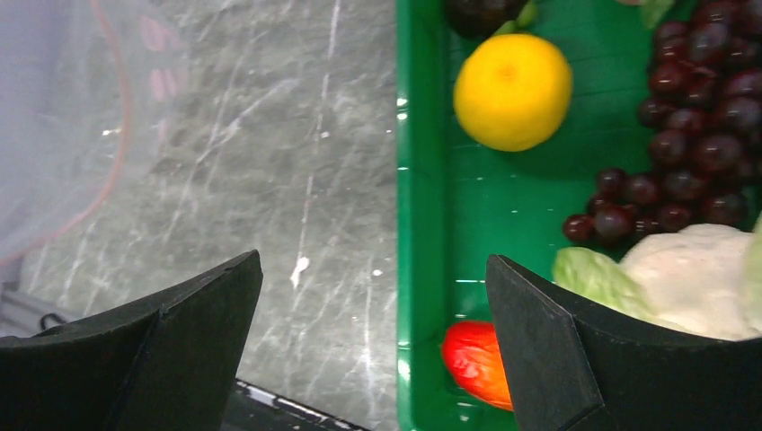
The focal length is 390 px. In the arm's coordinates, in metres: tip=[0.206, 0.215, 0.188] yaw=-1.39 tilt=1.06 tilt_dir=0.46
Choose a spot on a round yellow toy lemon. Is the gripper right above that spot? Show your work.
Round yellow toy lemon: pixel (511, 94)
Spot straight below the gripper: (481, 262)
Gap right in the picture ~ 0.038 m
Gap up in the picture ~ 0.102 m
Picture right, in the arm's axes = (cos(yaw), sin(yaw)) = (cos(-1.39), sin(-1.39)) = (0.180, -0.984)
Picture up, in the arm's axes = (-sin(yaw), cos(yaw)) = (0.984, 0.180)
Move = gap right * picture right + gap up * picture up = 0.038 * (0.180, -0.984) + 0.102 * (0.984, 0.180) = (0.107, -0.019) m
Goal = tip + move = (0.206, 0.215) + (0.107, -0.019) = (0.313, 0.196) m
Length of the move = sqrt(0.107**2 + (-0.019)**2) = 0.109 m
Lined up (within 0.02 m)? 0.109 >= 0.02, so no
